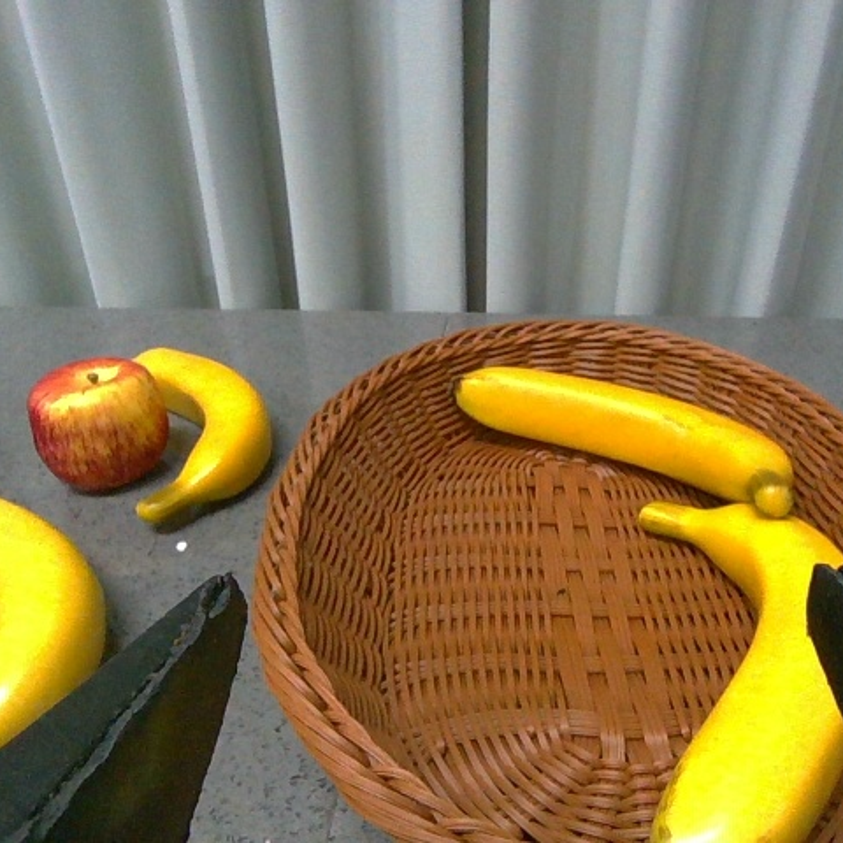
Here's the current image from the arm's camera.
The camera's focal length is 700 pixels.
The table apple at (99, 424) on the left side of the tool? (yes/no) yes
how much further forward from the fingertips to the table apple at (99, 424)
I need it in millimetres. Still 243 millimetres.
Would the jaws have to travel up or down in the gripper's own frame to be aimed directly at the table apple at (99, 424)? Go down.
